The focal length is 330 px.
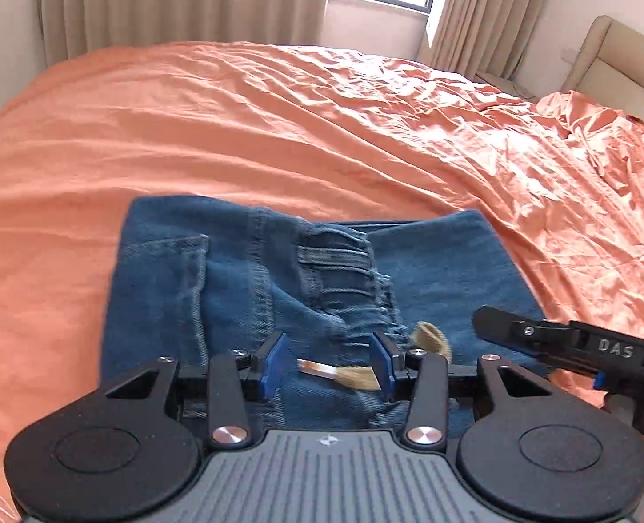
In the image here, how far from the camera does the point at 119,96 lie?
1.579 feet

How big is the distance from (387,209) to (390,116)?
0.276 meters

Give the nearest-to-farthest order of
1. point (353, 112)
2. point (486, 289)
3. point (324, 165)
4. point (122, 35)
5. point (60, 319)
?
point (60, 319), point (486, 289), point (324, 165), point (353, 112), point (122, 35)

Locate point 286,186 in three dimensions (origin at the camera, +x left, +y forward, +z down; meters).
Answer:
(0.041, 0.370, -0.085)

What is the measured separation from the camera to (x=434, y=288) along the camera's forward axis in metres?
0.318

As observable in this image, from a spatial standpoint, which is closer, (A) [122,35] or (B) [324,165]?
(B) [324,165]

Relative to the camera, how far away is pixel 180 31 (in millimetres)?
1152

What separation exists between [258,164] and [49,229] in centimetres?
26.9

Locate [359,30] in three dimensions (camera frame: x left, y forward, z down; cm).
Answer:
(-18.2, 137.6, -117.6)

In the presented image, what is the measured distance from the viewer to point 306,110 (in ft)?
1.625

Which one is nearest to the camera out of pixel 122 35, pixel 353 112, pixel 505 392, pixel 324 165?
pixel 505 392

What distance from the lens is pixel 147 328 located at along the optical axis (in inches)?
7.70

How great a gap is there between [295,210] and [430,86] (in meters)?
0.633

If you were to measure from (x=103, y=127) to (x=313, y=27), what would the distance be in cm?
126.9

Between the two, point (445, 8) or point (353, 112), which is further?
point (445, 8)

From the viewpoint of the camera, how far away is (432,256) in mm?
344

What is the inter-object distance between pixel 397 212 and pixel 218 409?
1.138 ft

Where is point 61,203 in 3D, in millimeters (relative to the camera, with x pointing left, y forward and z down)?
(302, 289, -65)

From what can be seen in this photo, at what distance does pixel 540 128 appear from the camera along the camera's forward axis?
72.4 cm

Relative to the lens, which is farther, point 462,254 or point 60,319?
point 462,254

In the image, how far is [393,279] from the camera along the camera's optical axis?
319mm

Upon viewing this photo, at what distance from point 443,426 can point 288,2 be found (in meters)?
1.632

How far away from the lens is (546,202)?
46.0cm
